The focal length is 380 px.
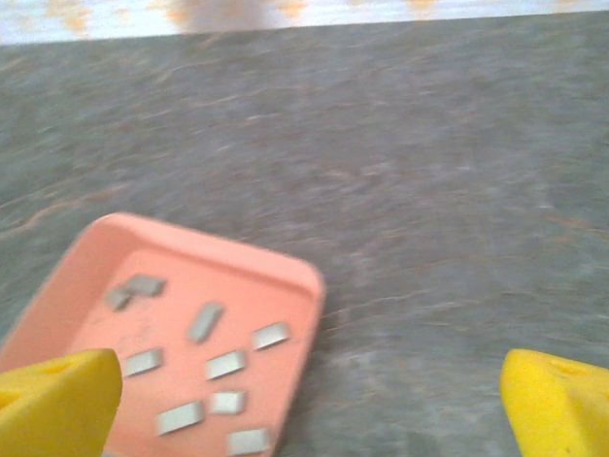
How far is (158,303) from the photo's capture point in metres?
0.281

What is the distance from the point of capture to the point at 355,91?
37.0 centimetres

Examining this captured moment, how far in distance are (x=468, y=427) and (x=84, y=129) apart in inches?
17.16

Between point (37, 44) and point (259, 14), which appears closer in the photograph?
point (259, 14)

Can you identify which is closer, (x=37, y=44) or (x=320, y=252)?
(x=320, y=252)

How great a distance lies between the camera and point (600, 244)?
0.255 meters

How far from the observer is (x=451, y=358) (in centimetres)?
23.3

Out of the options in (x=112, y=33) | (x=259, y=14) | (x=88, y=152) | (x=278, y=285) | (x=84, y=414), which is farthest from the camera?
(x=112, y=33)

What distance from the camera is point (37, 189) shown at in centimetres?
36.6

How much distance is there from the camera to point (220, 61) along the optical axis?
429 mm

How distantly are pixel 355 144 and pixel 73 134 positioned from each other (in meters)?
0.298

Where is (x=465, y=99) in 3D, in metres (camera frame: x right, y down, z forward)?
(0.148, -0.119, 0.343)

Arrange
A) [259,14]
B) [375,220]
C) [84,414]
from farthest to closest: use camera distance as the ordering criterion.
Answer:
1. [259,14]
2. [375,220]
3. [84,414]

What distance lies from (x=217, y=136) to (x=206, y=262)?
0.141m

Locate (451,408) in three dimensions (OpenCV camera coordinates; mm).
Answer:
(86, 105, 219)

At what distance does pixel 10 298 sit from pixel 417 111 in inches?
14.93

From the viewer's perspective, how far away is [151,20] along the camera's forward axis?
0.466m

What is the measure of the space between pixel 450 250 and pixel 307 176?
5.13 inches

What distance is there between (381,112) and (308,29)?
0.540 ft

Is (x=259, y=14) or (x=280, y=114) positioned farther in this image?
(x=259, y=14)

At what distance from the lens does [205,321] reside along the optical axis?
0.862 feet

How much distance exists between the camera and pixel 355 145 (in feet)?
1.097

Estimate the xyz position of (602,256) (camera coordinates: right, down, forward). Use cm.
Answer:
(20.1, 1.9, 25.1)
